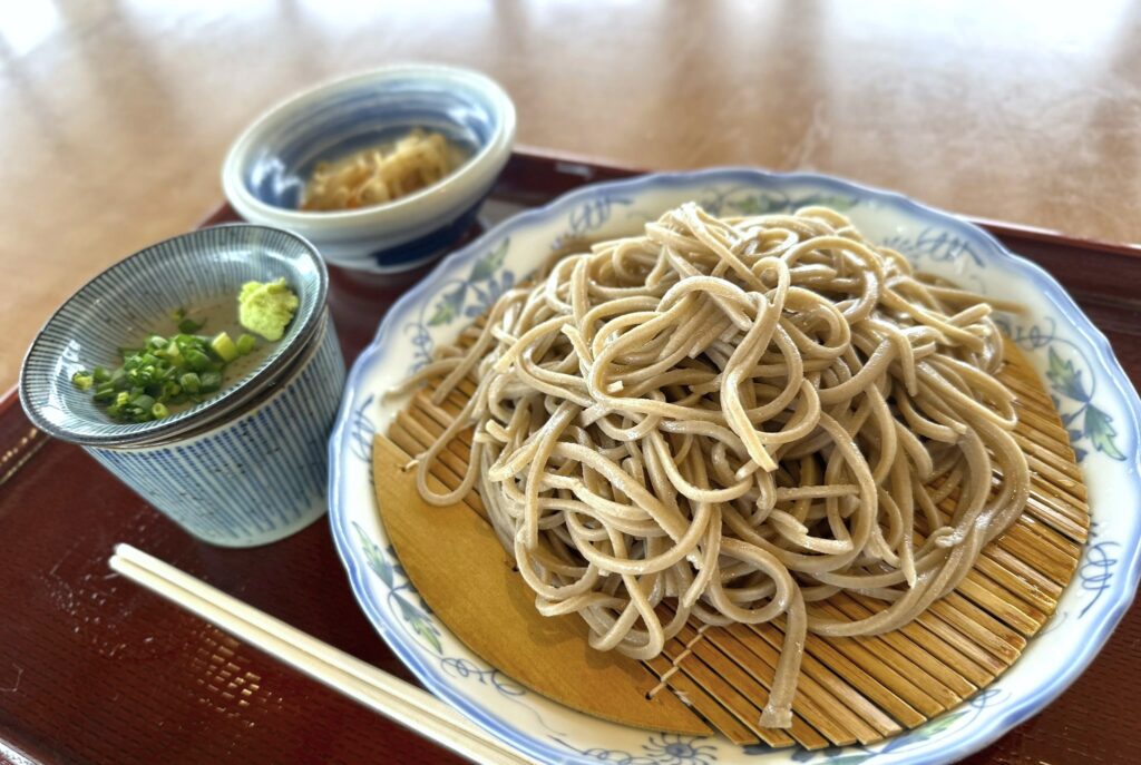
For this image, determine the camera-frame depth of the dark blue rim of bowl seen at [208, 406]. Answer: 26.0 cm
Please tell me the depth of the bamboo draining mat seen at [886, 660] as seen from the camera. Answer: 24.5 cm
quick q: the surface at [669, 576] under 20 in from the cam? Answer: yes
